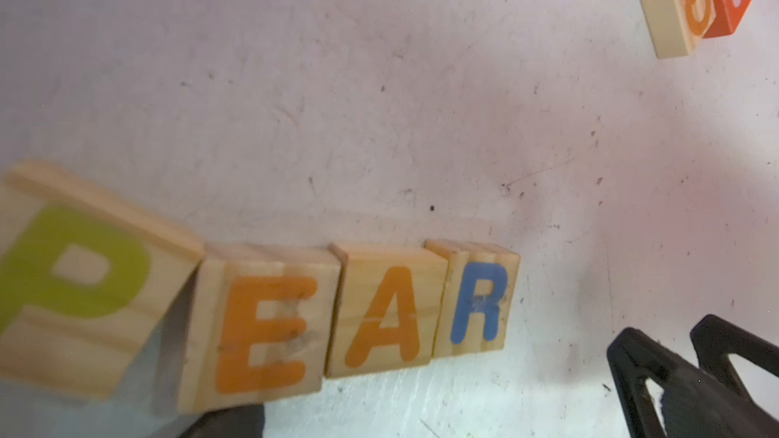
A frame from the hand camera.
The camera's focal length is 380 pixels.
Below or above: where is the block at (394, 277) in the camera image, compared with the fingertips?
above
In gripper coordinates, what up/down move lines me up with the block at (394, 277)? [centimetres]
up 2.3 cm
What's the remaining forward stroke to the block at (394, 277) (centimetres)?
1.6 cm
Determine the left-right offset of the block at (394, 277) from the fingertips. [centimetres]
left 1.4 cm
